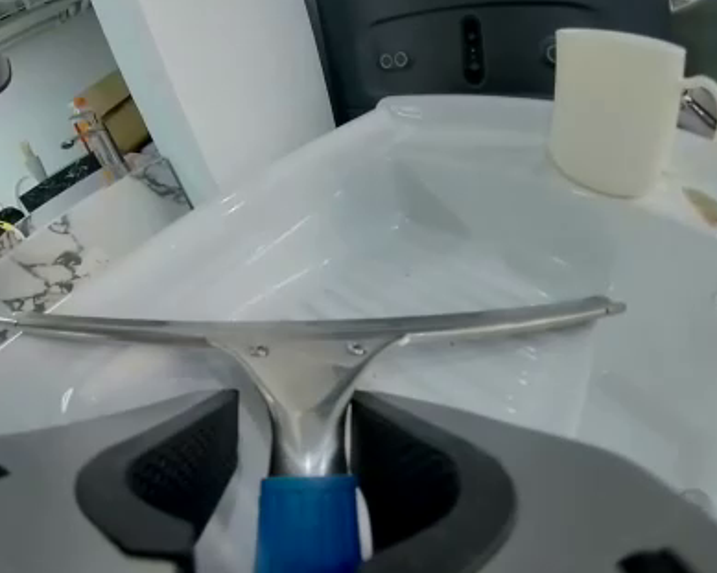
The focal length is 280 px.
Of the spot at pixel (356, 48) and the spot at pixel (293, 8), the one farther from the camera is the spot at pixel (356, 48).
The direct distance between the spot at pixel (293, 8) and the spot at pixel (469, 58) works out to 24.9 centimeters.
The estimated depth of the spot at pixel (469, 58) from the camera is 29.5 centimeters.
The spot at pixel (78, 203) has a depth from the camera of 27.3 centimeters.
